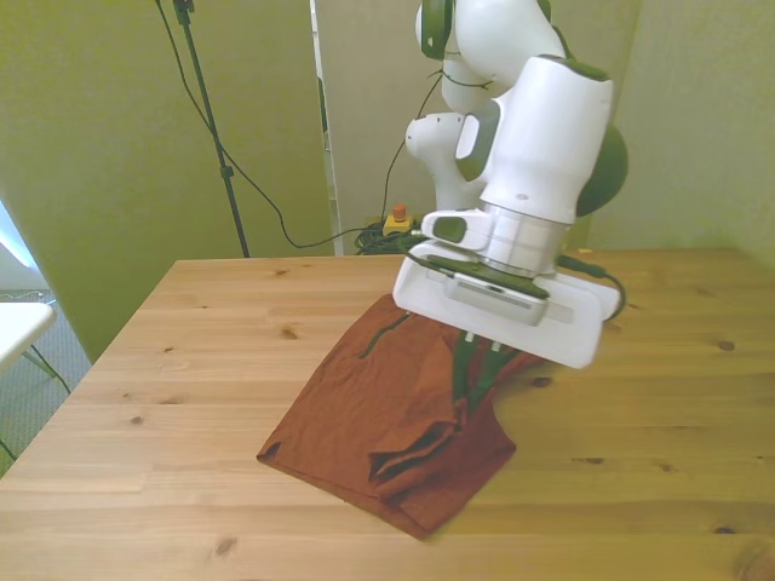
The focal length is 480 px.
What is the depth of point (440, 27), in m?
0.731
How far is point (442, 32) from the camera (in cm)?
74.8
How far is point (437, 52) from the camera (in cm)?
78.3
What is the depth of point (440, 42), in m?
0.760
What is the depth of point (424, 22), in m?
0.747
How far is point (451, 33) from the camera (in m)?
0.748
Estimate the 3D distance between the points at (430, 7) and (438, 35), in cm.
4.1
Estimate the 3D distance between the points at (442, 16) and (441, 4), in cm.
1.6
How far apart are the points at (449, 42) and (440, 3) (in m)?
0.062
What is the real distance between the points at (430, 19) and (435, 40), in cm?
3.1
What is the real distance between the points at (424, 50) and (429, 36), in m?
0.029
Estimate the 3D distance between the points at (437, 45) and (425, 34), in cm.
2.5
